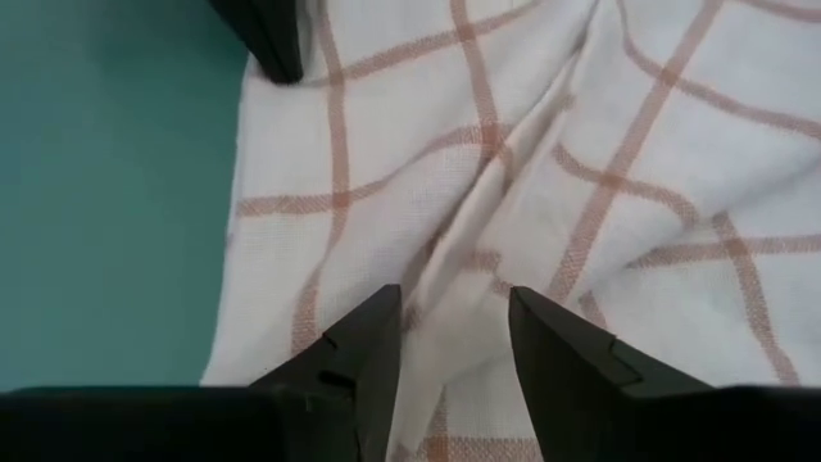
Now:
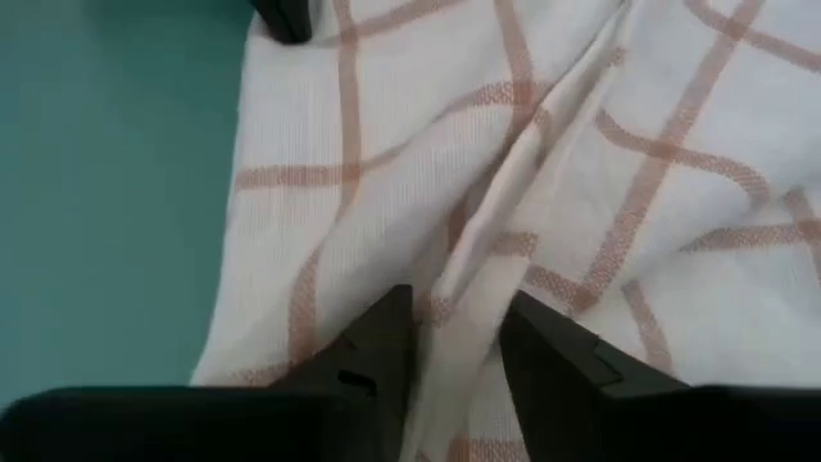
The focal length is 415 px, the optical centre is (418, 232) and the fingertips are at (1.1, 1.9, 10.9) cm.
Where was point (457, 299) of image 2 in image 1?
[431, 310]
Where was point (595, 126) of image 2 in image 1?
[554, 159]
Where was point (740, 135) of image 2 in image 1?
[675, 167]
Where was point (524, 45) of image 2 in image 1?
[489, 92]
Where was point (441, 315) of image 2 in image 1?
[417, 324]
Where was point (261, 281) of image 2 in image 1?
[261, 296]
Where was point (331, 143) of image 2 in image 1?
[323, 174]
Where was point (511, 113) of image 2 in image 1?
[479, 151]
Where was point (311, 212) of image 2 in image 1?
[306, 236]
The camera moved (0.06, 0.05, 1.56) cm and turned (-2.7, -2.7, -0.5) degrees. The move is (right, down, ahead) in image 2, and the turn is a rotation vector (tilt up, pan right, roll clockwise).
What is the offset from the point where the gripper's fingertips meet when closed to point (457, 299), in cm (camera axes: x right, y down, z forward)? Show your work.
Same point in image 1: (431, 310)
Lens distortion: small
With the camera's turn undone = (431, 310) rotated by (2.7, 2.7, 0.5) degrees = (450, 290)
Disparity in y = 290 - 299 = -9 px, too small to triangulate
Depth by eye ≈ 9.8 cm
Right of the camera = (x - centre x) * depth / focal length = (457 - 418) * 9.8 / 415 = 0.9 cm
Down from the camera = (y - centre y) * depth / focal length = (299 - 232) * 9.8 / 415 = 1.6 cm
Offset = (right, down, depth) - fingertips = (0.9, 1.6, 9.8) - (1.1, 1.9, 10.9) = (-0.2, -0.3, -1.1) cm
Would the fingertips close on that exact spot? yes
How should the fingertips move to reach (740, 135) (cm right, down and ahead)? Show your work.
Same point in image 1: (675, 167)
Lens distortion: small
With the camera's turn undone = (675, 167) rotated by (2.7, 2.7, 0.5) degrees = (706, 147)
Disparity in x = 706 - 740 = -34 px
Pixels from centre = 706 - 418 = 288 px
Depth = (focal length * move right - pixels from centre * move ahead) / disparity = (415 * 0.06 - 288 * 1.56) / (-34) = (24.9 - 449.28) / (-34) = -424.38 / (-34) = 12.5 cm
Right of the camera ≈ 9.9 cm
Down from the camera ≈ -3.0 cm
Offset = (right, down, depth) - fingertips = (9.9, -3.0, 12.5) - (1.1, 1.9, 10.9) = (8.8, -4.9, 1.6) cm
Would the fingertips close on that exact spot? no
